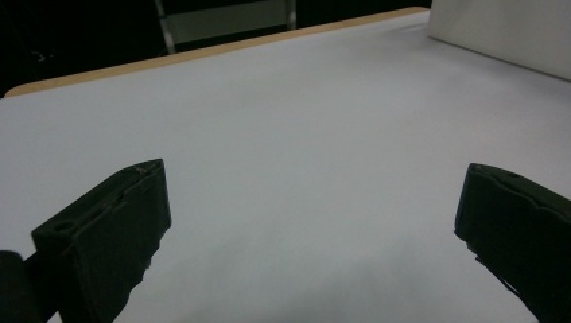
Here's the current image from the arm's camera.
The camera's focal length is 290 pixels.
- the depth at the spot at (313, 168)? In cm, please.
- 23 cm.
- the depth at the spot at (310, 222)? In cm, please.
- 19 cm.
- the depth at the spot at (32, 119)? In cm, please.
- 30 cm.
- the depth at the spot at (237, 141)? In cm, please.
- 26 cm.
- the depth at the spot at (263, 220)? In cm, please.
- 19 cm.
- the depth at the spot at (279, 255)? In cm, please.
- 17 cm.
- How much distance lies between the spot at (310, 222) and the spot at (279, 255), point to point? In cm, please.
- 3 cm.
